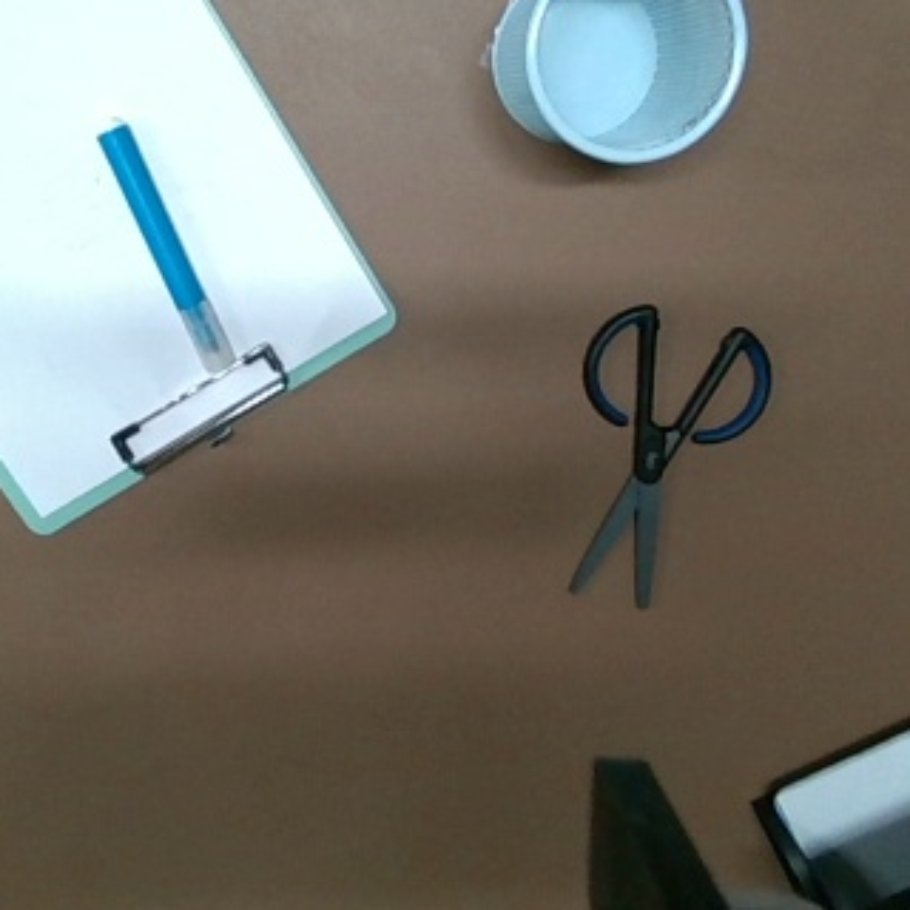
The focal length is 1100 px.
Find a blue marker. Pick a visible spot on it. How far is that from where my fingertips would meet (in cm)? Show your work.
Where the fingertips would meet: pixel (278, 786), depth ≈ 16.4 cm
Blue marker: pixel (120, 146), depth ≈ 52.1 cm
Ahead = object depth − fingertip depth = 52.1 − 16.4 = 35.7 cm
Right of the fingertips ≈ -9.8 cm
Down from the fingertips ≈ -17.3 cm
Straight-line distance = √(ahead² + right² + down²) = √(35.7² + (-9.8)² + (-17.3)²) = 40.9 cm
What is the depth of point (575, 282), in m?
0.56
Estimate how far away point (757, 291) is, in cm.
56.3
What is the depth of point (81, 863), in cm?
62.1
